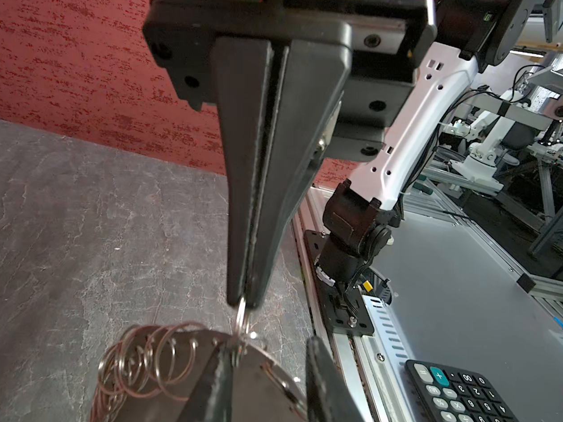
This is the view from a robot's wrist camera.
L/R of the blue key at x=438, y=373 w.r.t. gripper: right
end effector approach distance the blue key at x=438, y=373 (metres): 0.168
